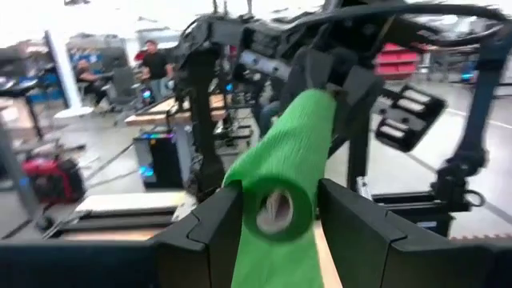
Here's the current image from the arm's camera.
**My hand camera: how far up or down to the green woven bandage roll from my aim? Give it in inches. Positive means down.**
-0.5

